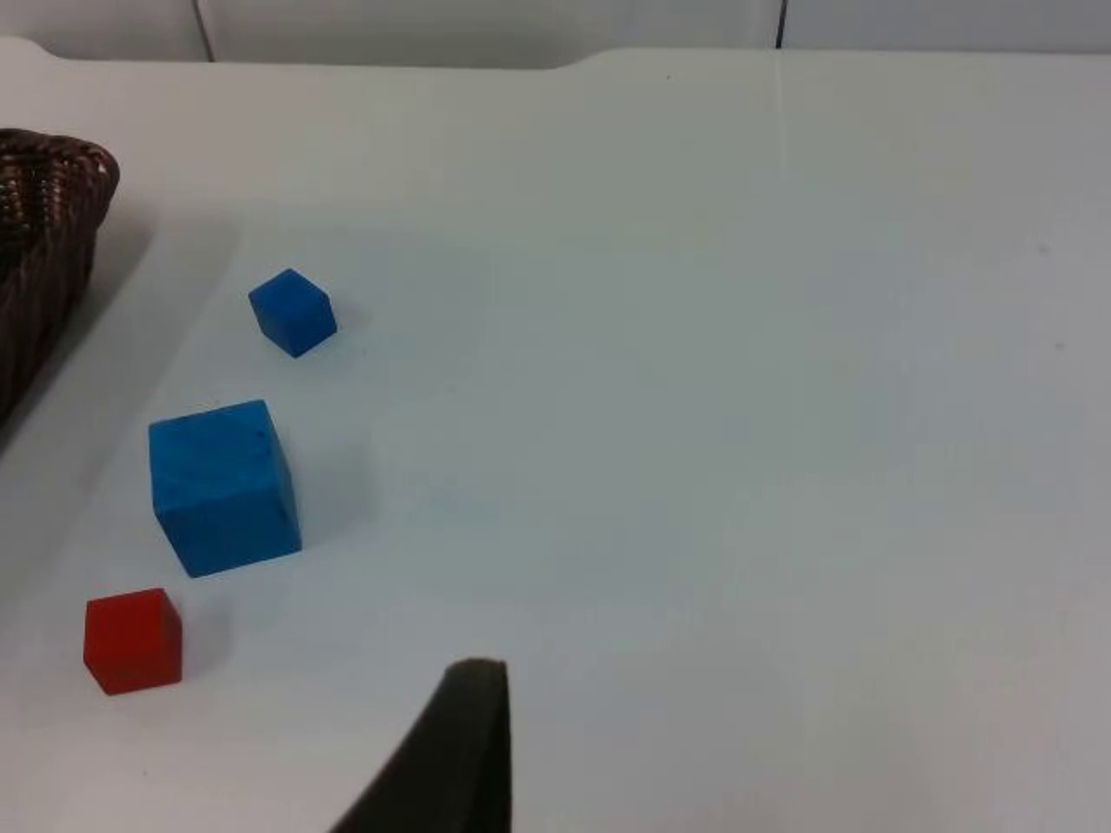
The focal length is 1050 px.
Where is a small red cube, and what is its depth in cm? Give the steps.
Pixel: (132, 641)
Endpoints: (124, 593), (140, 689)
Apparent size = √((140 - 124)² + (689 - 593)²) = 97 px
Physical size ≈ 3.9 cm
Depth = focal length × physical size / apparent size = 1050 × 3.9 / 97 = 42.2 cm
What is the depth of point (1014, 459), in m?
0.494
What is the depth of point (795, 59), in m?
0.722
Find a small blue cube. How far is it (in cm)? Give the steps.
Pixel: (292, 313)
Endpoints: (272, 279), (317, 346)
Apparent size = √((317 - 272)² + (346 - 279)²) = 81 px
Physical size ≈ 4.0 cm
Depth = focal length × physical size / apparent size = 1050 × 4.0 / 81 = 51.9 cm
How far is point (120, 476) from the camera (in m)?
0.499
